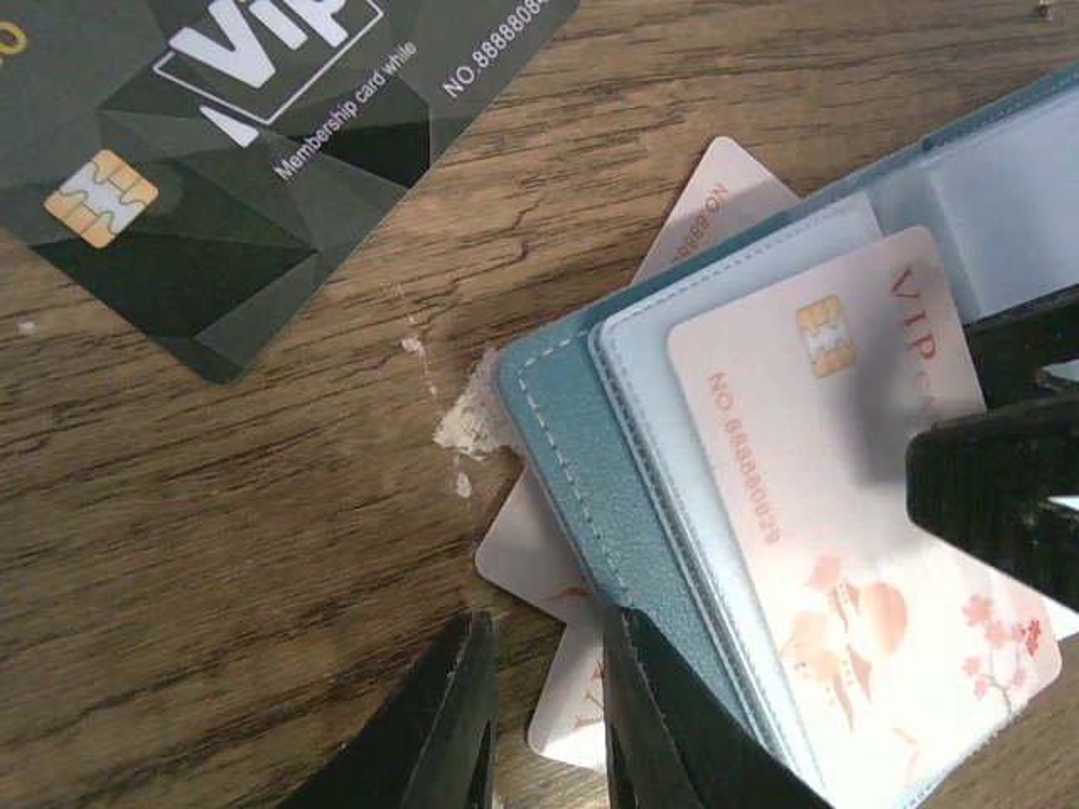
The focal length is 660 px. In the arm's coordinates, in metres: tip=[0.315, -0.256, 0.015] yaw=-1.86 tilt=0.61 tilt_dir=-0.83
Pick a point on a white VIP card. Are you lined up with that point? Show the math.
White VIP card: pixel (912, 649)
Where the gripper would land if lowered straight down: (536, 639)
Error right in the image ≈ 0.062 m
Error up in the image ≈ -0.005 m
Image right, in the arm's axes = (cos(yaw), sin(yaw)) = (cos(-1.86), sin(-1.86)) = (-0.285, -0.958)
Image up, in the arm's axes = (-sin(yaw), cos(yaw)) = (0.958, -0.285)
Move = error right × image right + error up × image up = 0.062 × (-0.285, -0.958) + (-0.005) × (0.958, -0.285) = (-0.022, -0.058) m
Goal = tip + move = (0.315, -0.256) + (-0.022, -0.058) = (0.293, -0.314) m
Length of the move = √((-0.022)² + (-0.058)²) = 0.062 m
Lined up (within 0.02 m)? 0.062 ≥ 0.02, so no
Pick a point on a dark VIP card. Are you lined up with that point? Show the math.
Dark VIP card: pixel (204, 152)
Where the gripper would land if lowered straight down: (536, 639)
Error right in the image ≈ -0.047 m
Error up in the image ≈ 0.071 m
Image right, in the arm's axes = (cos(yaw), sin(yaw)) = (cos(-1.86), sin(-1.86)) = (-0.285, -0.958)
Image up, in the arm's axes = (-sin(yaw), cos(yaw)) = (0.958, -0.285)
Move = error right × image right + error up × image up = -0.047 × (-0.285, -0.958) + 0.071 × (0.958, -0.285) = (0.081, 0.025) m
Goal = tip + move = (0.315, -0.256) + (0.081, 0.025) = (0.396, -0.231) m
Length of the move = √(0.081² + 0.025²) = 0.085 m
Lined up (within 0.02 m)? 0.085 ≥ 0.02, so no
